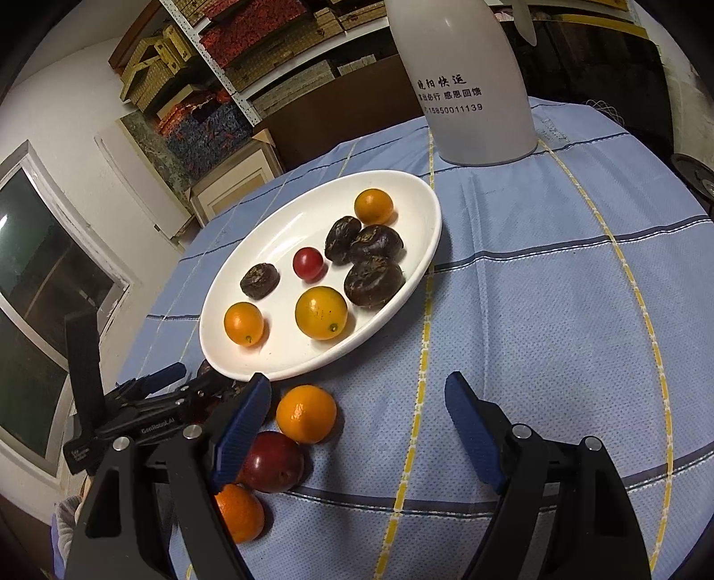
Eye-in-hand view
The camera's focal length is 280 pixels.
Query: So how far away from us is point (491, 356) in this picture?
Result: about 0.144 m
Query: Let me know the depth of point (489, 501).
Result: about 0.097 m
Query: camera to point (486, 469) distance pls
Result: about 0.069 m
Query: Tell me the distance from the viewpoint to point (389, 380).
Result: about 0.167 m
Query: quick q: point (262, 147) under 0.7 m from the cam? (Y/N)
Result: N
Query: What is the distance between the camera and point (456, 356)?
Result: about 0.157 m
